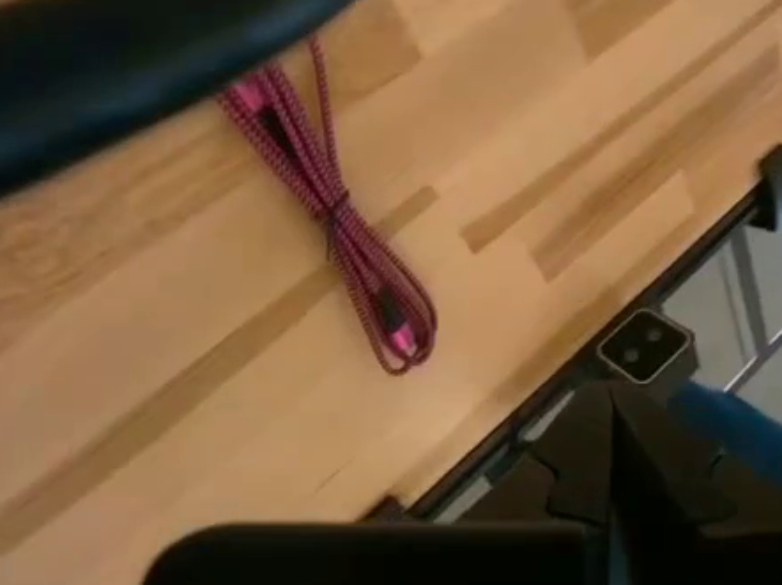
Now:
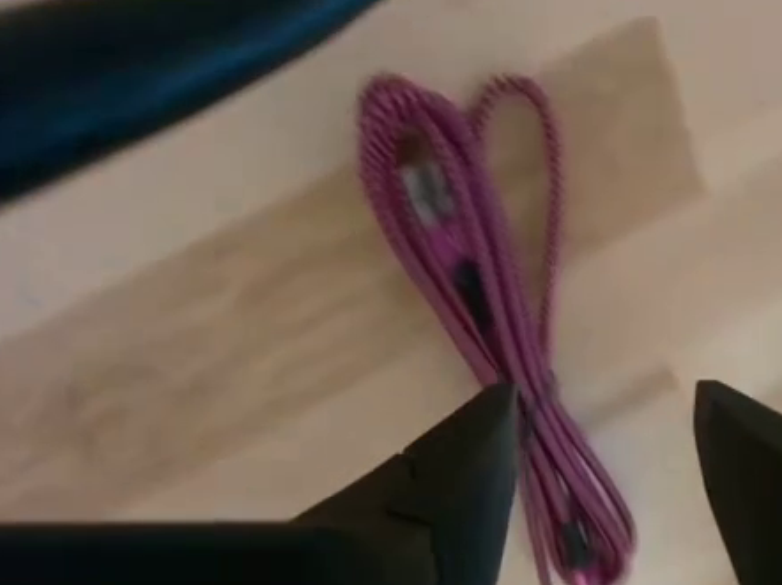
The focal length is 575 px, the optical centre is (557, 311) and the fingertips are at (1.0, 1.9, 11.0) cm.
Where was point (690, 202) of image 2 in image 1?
[415, 65]
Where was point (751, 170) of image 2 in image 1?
[452, 42]
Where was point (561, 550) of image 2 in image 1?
[379, 317]
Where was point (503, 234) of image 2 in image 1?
[288, 90]
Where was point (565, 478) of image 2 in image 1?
[370, 262]
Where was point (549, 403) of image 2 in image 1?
[348, 208]
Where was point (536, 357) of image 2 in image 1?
[331, 175]
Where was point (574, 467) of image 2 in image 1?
[375, 255]
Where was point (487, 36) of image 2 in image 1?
out of view
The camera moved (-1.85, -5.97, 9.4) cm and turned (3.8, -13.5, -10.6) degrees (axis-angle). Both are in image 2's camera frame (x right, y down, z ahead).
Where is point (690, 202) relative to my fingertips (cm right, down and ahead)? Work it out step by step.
Match in image 1: (415, 65)
Lens distortion: small
Without the rotation = (415, 65) rotated by (-3.8, 13.5, 10.6) degrees = (596, 105)
Parallax in y = 105 − 202 = -97 px
Pixels from centre = 105 − 311 = -206 px
Depth = (focal length × move down − pixels from centre × move ahead) ÷ parallax = (575 × (-5.97) − (-206) × 9.4) ÷ (-97) = (-3432.75 − (-1936.4)) ÷ (-97) = -1496.35 ÷ (-97) = 15.4 cm
Right of the camera = (x − centre x) × depth ÷ focal length = (690 − 557) × 15.4 ÷ 575 = 3.6 cm
Down from the camera = (y − centre y) × depth ÷ focal length = (202 − 311) × 15.4 ÷ 575 = -2.9 cm
Offset = (right, down, depth) − fingertips = (3.6, -2.9, 15.4) − (1.0, 1.9, 11.0) = (2.6, -4.8, 4.4) cm
Would closing now pinch that exact spot? no
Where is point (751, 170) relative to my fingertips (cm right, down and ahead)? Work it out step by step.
Match in image 1: (452, 42)
Lens distortion: small
Without the rotation = (452, 42) rotated by (-3.8, 13.5, 10.6) degrees = (635, 86)
Parallax in x = 635 − 751 = -116 px
Pixels from centre = 635 − 557 = 78 px
Depth = (focal length × move right − pixels from centre × move ahead) ÷ parallax = (575 × (-1.85) − 78 × 9.4) ÷ (-116) = (-1063.75 − 733.2) ÷ (-116) = -1796.95 ÷ (-116) = 15.5 cm
Right of the camera = (x − centre x) × depth ÷ focal length = (751 − 557) × 15.5 ÷ 575 = 5.2 cm
Down from the camera = (y − centre y) × depth ÷ focal length = (170 − 311) × 15.5 ÷ 575 = -3.8 cm
Offset = (right, down, depth) − fingertips = (5.2, -3.8, 15.5) − (1.0, 1.9, 11.0) = (4.2, -5.7, 4.5) cm
Would closing now pinch that exact spot? no
